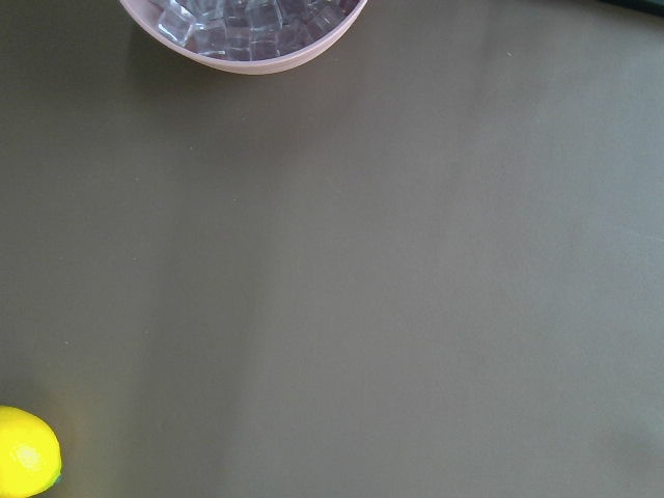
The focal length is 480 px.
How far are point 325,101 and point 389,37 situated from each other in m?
0.077

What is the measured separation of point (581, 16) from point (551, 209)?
16.8 centimetres

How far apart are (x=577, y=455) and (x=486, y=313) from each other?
0.149m

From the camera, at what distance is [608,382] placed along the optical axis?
0.418 meters

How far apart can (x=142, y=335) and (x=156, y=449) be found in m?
0.101

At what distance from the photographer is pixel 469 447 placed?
41.9cm

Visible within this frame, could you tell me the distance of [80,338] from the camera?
418 mm

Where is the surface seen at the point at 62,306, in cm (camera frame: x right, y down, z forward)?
(-23.6, 5.2, 41.7)

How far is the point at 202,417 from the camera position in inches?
16.50

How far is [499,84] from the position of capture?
41.3 cm

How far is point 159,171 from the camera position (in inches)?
16.33

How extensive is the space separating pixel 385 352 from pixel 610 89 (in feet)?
0.981

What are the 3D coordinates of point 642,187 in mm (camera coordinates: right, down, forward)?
(268, -52, 415)

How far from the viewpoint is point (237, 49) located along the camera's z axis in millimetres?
365

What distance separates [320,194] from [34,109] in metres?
0.257

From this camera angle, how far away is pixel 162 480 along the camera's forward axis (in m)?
0.420

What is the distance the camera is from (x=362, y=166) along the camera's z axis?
41.5 cm

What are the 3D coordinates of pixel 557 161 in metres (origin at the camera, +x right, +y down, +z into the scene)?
(0.194, -0.074, 0.414)
